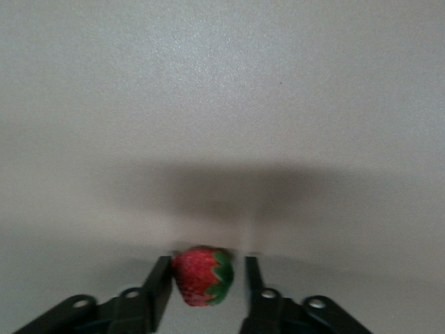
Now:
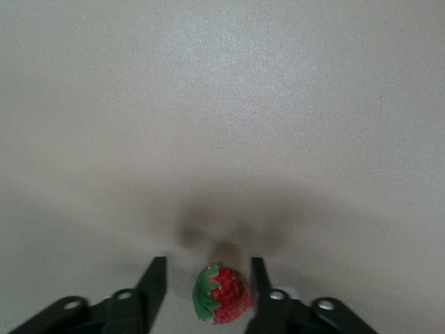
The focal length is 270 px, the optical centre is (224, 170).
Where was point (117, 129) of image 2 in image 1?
[34, 180]
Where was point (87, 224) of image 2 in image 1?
[35, 276]
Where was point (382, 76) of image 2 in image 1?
[273, 64]
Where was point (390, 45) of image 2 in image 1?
[272, 31]
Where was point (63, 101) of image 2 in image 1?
out of view
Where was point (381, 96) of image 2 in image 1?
[278, 84]
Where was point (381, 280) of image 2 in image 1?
[327, 260]
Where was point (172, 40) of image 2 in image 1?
[59, 80]
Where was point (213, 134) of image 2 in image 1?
[126, 162]
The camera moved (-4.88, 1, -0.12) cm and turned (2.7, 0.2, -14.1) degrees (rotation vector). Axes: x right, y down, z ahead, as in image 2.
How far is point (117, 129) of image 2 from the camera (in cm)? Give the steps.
Match in image 1: (34, 180)
Lens distortion: small
Without the rotation = (34, 180) rotated by (-2.7, -0.2, 14.1) degrees = (35, 146)
Disparity in x = 35 - 117 = -82 px
Pixels from centre = 35 - 224 = -189 px
Depth = (focal length × move right - pixels from centre × move ahead) / disparity = (270 × (-4.88) - (-189) × (-0.12)) / (-82) = (-1317.6 - 22.68) / (-82) = -1340.28 / (-82) = 16.3 cm
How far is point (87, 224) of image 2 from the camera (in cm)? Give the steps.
Match in image 1: (35, 276)
Lens distortion: small
Without the rotation = (35, 276) rotated by (-2.7, -0.2, 14.1) degrees = (9, 240)
Disparity in x = 9 - 87 = -78 px
Pixels from centre = 9 - 224 = -215 px
Depth = (focal length × move right - pixels from centre × move ahead) / disparity = (270 × (-4.88) - (-215) × (-0.12)) / (-78) = (-1317.6 - 25.8) / (-78) = -1343.4 / (-78) = 17.2 cm
